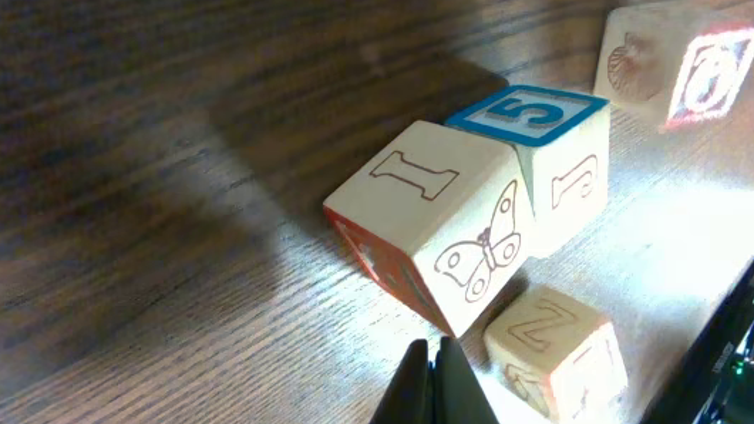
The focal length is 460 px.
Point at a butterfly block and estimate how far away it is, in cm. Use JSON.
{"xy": [428, 212], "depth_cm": 8.6}
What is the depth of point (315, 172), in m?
0.095
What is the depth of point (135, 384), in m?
0.082
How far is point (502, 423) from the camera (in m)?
0.193
